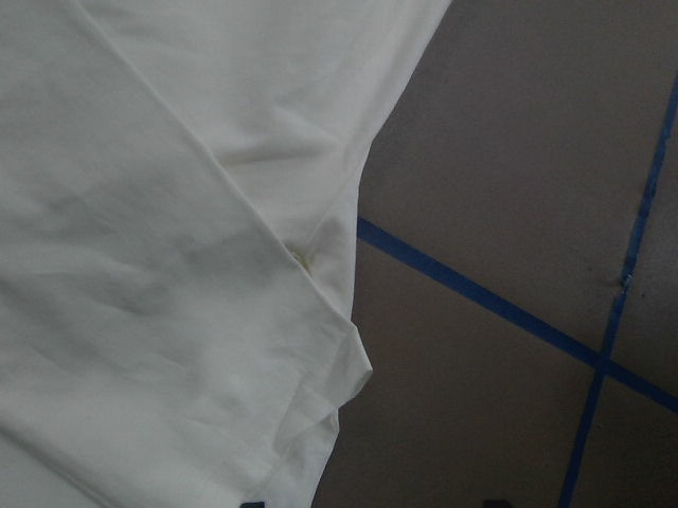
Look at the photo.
### between point 2,243 and point 666,20 which is further from camera
Options: point 2,243 | point 666,20
point 666,20

### Has point 644,238 got more than 70 centimetres of space between it and the camera?
Options: No | Yes
No

### For this image, determine the depth of point 535,31.
Options: 49 centimetres | 31 centimetres
31 centimetres

### Is it more than 60 centimetres from the camera to point 476,272?
Options: Yes | No
No

### Would you say point 6,292 lies more than 30 centimetres from where the camera is?
Options: No | Yes
No

### Where along the depth axis is point 637,21, counting from the camera?
Options: 17 centimetres | 25 centimetres | 50 centimetres | 35 centimetres
35 centimetres

